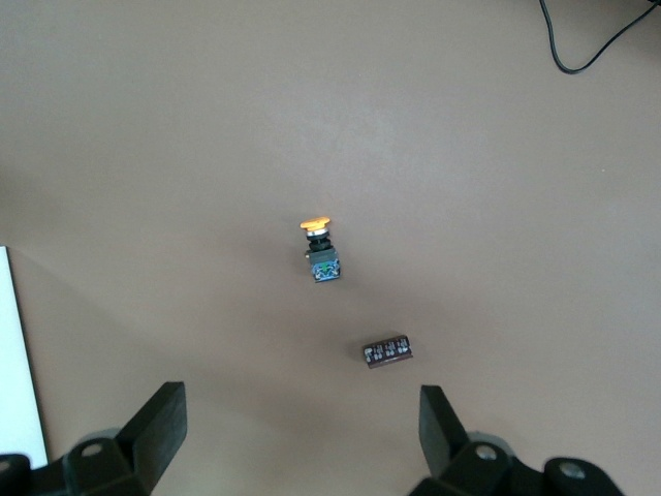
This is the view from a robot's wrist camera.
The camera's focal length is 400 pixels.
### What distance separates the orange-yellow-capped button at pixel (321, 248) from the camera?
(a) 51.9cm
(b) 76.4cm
a

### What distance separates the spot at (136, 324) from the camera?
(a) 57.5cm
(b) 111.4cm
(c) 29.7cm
a

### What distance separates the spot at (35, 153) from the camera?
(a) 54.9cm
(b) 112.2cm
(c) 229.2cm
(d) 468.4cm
a

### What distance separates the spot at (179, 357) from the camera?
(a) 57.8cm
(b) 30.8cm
a

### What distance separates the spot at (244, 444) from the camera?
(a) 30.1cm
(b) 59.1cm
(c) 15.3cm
b

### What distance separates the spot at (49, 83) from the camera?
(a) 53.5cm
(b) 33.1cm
a

